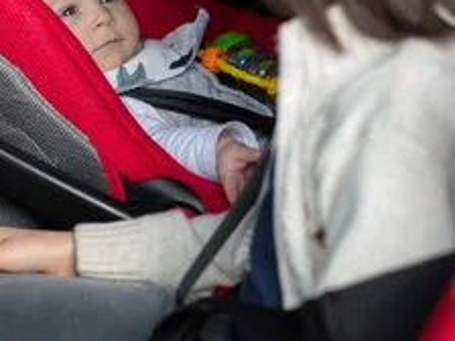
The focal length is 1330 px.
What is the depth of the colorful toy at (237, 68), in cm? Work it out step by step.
Edges: (199, 51), (277, 88)
True span ≈ 13.3 cm
Apparent span = √((277 - 199)² + (88 - 51)²) = 86 px
Depth = focal length × true span / apparent span = 1330 × 13.3 / 86 = 205.7 cm
